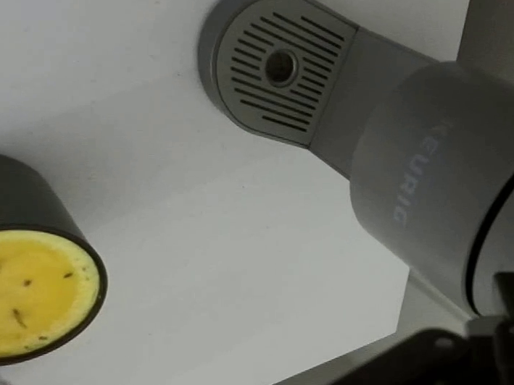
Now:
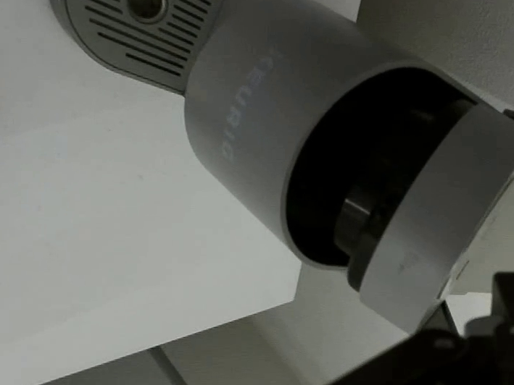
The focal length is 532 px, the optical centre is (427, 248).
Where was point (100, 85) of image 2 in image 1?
[237, 147]
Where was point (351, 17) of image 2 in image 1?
[452, 58]
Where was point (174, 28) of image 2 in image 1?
[303, 88]
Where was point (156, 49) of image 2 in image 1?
[288, 110]
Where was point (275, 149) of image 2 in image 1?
[456, 215]
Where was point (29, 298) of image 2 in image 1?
[174, 345]
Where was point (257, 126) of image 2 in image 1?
[435, 193]
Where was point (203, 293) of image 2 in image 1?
[317, 330]
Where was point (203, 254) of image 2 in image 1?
[318, 294]
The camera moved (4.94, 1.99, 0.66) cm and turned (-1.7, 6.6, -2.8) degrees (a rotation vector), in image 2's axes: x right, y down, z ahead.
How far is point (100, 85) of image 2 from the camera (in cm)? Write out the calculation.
In image 1: (237, 147)
Lens distortion: small
Without the rotation = (237, 147) rotated by (1.7, -6.6, 2.8) degrees = (169, 114)
Shift in x = 169 - 100 = 69 px
Pixels from centre = 169 - 427 = -258 px
Depth = (focal length * move right - pixels from centre * move ahead) / shift = (532 * 4.94 - (-258) * 0.66) / 69 = (2628.08 - (-170.28)) / 69 = 2798.36 / 69 = 40.6 cm
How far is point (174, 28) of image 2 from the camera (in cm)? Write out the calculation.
In image 1: (303, 88)
Lens distortion: small
Without the rotation = (303, 88) rotated by (1.7, -6.6, 2.8) degrees = (244, 57)
Shift in x = 244 - 174 = 70 px
Pixels from centre = 244 - 427 = -183 px
Depth = (focal length * move right - pixels from centre * move ahead) / shift = (532 * 4.94 - (-183) * 0.66) / 70 = (2628.08 - (-120.78)) / 70 = 2748.86 / 70 = 39.3 cm
